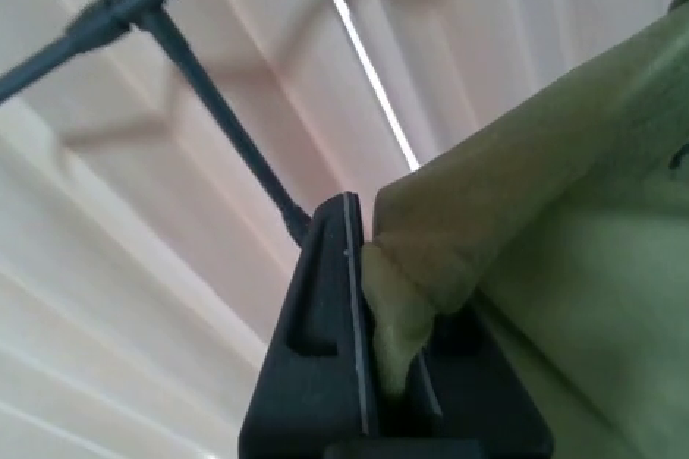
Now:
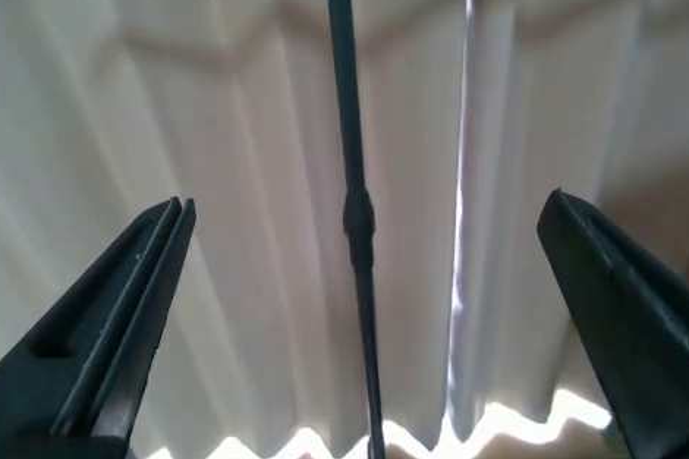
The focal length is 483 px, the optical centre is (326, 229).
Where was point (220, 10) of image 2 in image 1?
[137, 85]
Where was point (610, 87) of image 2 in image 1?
[513, 20]
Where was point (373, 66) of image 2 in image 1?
[285, 82]
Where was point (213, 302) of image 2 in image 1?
[237, 318]
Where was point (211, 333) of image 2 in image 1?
[249, 343]
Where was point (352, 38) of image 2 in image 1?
[214, 96]
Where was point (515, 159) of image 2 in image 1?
[451, 114]
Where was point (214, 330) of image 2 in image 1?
[250, 340]
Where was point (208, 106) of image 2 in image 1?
[162, 164]
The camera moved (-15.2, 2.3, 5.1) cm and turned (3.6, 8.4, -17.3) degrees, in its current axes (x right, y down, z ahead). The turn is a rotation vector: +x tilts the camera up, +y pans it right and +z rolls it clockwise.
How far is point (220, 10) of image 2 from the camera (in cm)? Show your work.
Same point in image 1: (137, 85)
Lens distortion: small
Corrected for the turn = (137, 85) rotated by (-3.6, -8.4, 17.3) degrees = (107, 47)
Parallax in x = 107 - 220 = -113 px
Pixels from centre = 107 - 326 = -219 px
Depth = (focal length * move right - pixels from centre * move ahead) / parallax = (483 * (-15.2) - (-219) * 5.1) / (-113) = (-7341.6 - (-1116.9)) / (-113) = -6224.7 / (-113) = 55.1 cm
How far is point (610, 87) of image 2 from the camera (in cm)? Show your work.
Same point in image 1: (513, 20)
Lens distortion: small
Corrected for the turn = (513, 20) rotated by (-3.6, -8.4, 17.3) degrees = (478, 114)
Parallax in x = 478 - 610 = -132 px
Pixels from centre = 478 - 326 = 152 px
Depth = (focal length * move right - pixels from centre * move ahead) / parallax = (483 * (-15.2) - 152 * 5.1) / (-132) = (-7341.6 - 775.2) / (-132) = -8116.8 / (-132) = 61.5 cm
